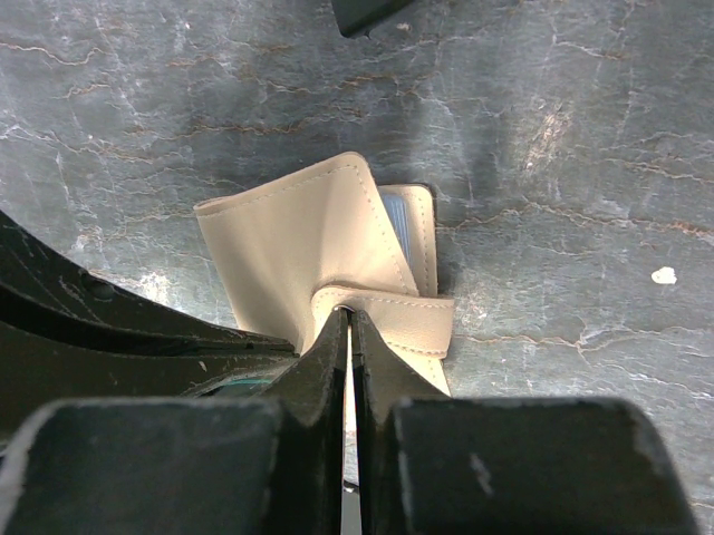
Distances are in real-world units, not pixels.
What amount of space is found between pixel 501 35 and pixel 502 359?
0.364 feet

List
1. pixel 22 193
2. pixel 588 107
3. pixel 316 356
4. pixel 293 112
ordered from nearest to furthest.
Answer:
1. pixel 316 356
2. pixel 588 107
3. pixel 293 112
4. pixel 22 193

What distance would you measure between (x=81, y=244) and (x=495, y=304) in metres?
0.176

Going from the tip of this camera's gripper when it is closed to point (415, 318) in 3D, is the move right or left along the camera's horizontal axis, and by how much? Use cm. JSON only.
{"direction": "right", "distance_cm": 2.2}

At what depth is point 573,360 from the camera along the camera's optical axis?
0.160 metres

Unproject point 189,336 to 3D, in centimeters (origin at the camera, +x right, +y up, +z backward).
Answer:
(-4.7, -1.9, -12.2)

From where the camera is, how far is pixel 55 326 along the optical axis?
8.6cm

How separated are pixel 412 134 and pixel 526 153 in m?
0.035

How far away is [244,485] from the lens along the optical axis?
0.031 metres

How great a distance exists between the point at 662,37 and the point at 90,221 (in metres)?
0.209

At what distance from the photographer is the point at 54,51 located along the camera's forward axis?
0.508 ft

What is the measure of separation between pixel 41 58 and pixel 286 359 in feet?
0.462

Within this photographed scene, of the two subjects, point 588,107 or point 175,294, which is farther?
point 175,294

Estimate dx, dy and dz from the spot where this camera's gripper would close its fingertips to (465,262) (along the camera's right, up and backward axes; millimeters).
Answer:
(41, 20, -4)

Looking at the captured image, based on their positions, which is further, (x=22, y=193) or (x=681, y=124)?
(x=22, y=193)

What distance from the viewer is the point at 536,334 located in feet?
0.522

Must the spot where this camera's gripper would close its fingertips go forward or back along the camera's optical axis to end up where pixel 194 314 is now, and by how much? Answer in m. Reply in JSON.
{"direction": "forward", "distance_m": 0.044}

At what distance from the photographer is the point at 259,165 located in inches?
6.12

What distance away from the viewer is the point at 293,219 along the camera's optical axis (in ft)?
0.461

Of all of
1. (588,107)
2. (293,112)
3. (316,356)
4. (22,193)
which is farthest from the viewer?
(22,193)

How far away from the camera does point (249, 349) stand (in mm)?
144

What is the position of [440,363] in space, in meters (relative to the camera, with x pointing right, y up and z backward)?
(0.031, -0.035, -0.160)

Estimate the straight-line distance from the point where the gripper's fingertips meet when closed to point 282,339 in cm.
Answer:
2.9

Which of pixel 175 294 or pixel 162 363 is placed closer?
pixel 162 363

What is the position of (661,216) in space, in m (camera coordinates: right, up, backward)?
(0.093, 0.016, -0.132)

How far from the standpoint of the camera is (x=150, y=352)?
0.362 ft

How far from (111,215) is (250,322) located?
0.077 meters
